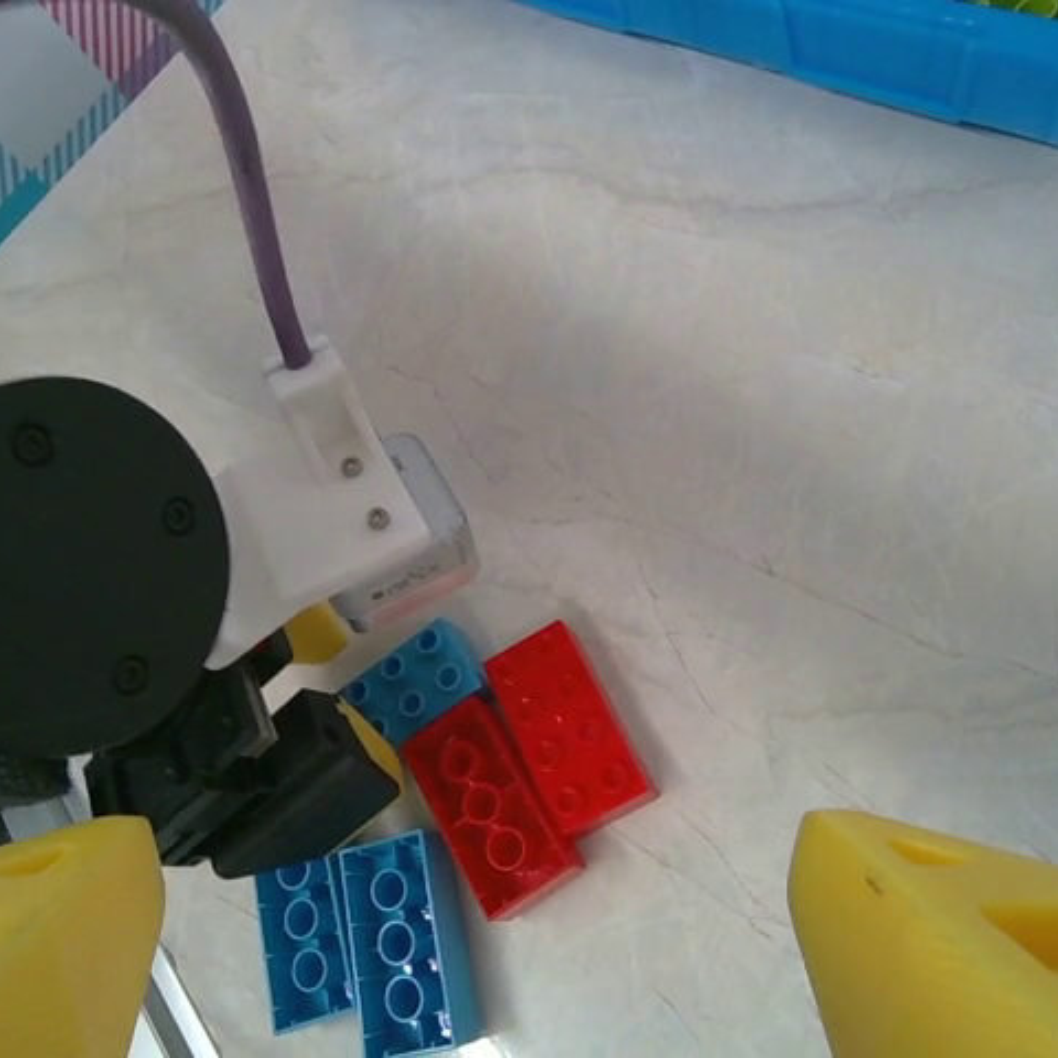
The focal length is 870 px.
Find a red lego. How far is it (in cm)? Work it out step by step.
Location: (516, 858)
Edges: (437, 721), (541, 898)
Span in the image = √((541 - 437)² + (898 - 721)²) = 205 px
Real span ≈ 6.6 cm
Depth = focal length · real span / span in the image = 870 · 6.6 / 205 = 28.0 cm
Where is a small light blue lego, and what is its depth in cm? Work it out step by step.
Location: (413, 979)
Edges: (351, 952), (463, 936)
Span in the image = √((463 - 351)² + (952 - 936)²) = 113 px
Real span ≈ 3.6 cm
Depth = focal length · real span / span in the image = 870 · 3.6 / 113 = 27.7 cm
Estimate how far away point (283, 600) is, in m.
0.21
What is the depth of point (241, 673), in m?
0.22
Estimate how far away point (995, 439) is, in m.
0.28
